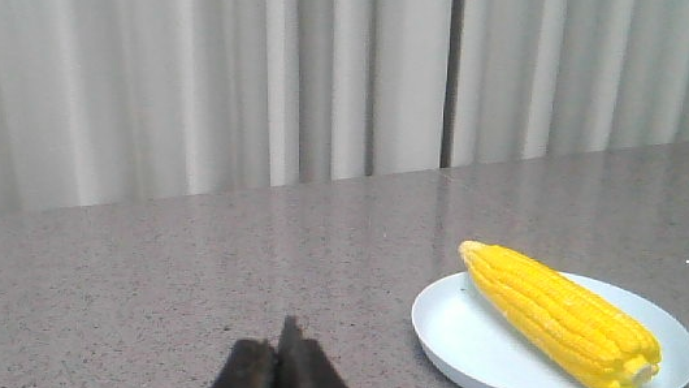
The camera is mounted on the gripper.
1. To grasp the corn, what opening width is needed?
Maybe 2.0 in.
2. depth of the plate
About 18.2 in.
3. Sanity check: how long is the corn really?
I'd guess 6.8 in.
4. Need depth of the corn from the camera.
Roughly 15.7 in.
